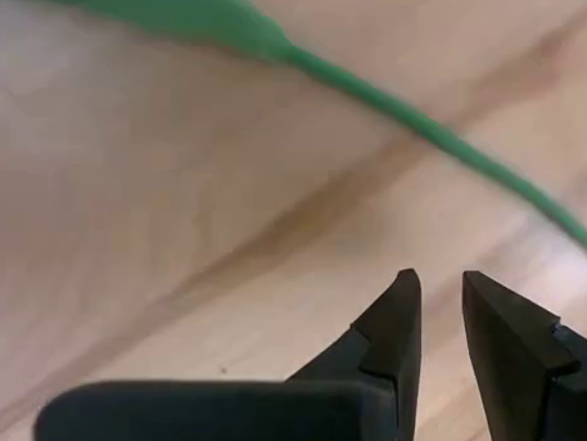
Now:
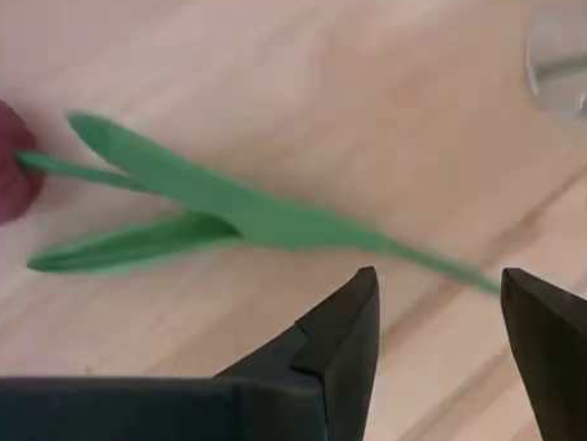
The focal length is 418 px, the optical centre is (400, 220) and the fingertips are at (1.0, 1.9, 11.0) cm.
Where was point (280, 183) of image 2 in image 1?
out of view
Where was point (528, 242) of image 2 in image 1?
[536, 89]
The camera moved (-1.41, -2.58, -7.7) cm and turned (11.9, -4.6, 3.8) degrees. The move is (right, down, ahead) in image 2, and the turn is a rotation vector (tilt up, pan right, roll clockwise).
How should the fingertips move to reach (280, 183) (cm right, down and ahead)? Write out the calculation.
In image 1: out of view, so can't triangulate
Depth ≈ 15.7 cm
Right of the camera = (x - centre x) * depth / focal length = (280 - 400) * 15.7 / 418 = -4.5 cm
Down from the camera = (y - centre y) * depth / focal length = (183 - 220) * 15.7 / 418 = -1.4 cm
Offset = (right, down, depth) - fingertips = (-4.5, -1.4, 15.7) - (1.0, 1.9, 11.0) = (-5.5, -3.3, 4.7) cm
Between the fingers? no
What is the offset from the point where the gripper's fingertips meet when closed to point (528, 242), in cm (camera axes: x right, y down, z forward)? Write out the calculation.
In image 1: (536, 89)
Lens distortion: small
With the camera's turn undone = (536, 89) rotated by (-11.9, 4.6, -3.8) degrees = (561, 168)
Disparity in y = 168 - 242 = -74 px
Pixels from centre = 168 - 220 = -52 px
Depth = (focal length * move down - pixels from centre * move ahead) / disparity = (418 * (-2.58) - (-52) * (-7.7)) / (-74) = (-1078.44 - 400.4) / (-74) = -1478.84 / (-74) = 20.0 cm
Right of the camera = (x - centre x) * depth / focal length = (528 - 400) * 20.0 / 418 = 6.1 cm
Down from the camera = (y - centre y) * depth / focal length = (242 - 220) * 20.0 / 418 = 1.1 cm
Offset = (right, down, depth) - fingertips = (6.1, 1.1, 20.0) - (1.0, 1.9, 11.0) = (5.1, -0.8, 9.0) cm
Between the fingers? no
